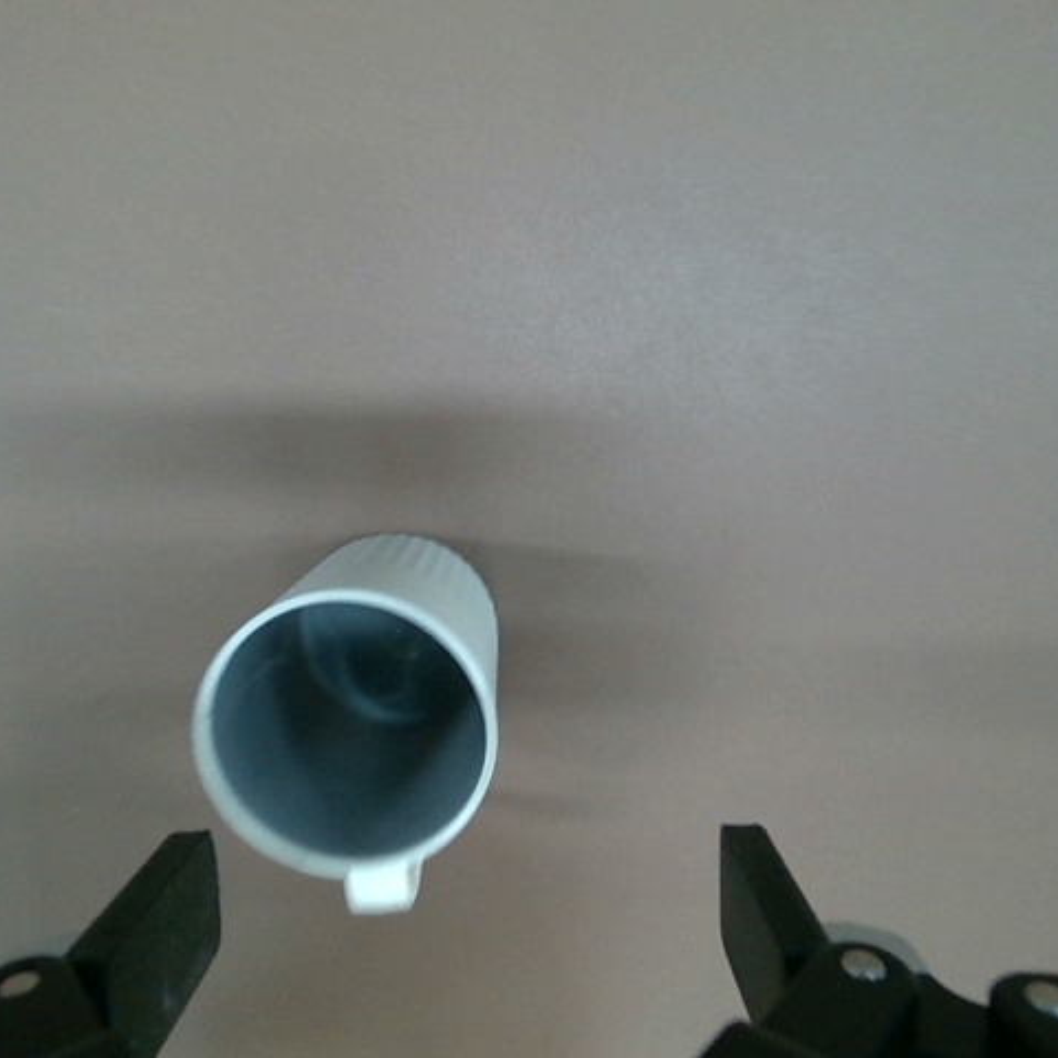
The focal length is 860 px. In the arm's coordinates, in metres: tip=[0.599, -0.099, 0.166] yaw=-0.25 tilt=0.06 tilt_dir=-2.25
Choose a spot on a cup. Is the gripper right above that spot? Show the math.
Cup: pixel (347, 706)
Where the gripper would land: (492, 689)
Offset right in the picture ≈ -0.060 m
Offset up in the picture ≈ -0.034 m
Picture right, in the arm's axes = (cos(yaw), sin(yaw)) = (cos(-0.25), sin(-0.25)) = (0.969, -0.247)
Picture up, in the arm's axes = (-sin(yaw), cos(yaw)) = (0.247, 0.969)
Move = offset right * picture right + offset up * picture up = -0.060 * (0.969, -0.247) + (-0.034) * (0.247, 0.969) = (-0.067, -0.018) m
Goal = tip + move = (0.599, -0.099) + (-0.067, -0.018) = (0.532, -0.117) m
Distance to move = sqrt((-0.067)^2 + (-0.018)^2) = 0.069 m
Lined up (within 0.02 m)? 0.069 >= 0.02, so no
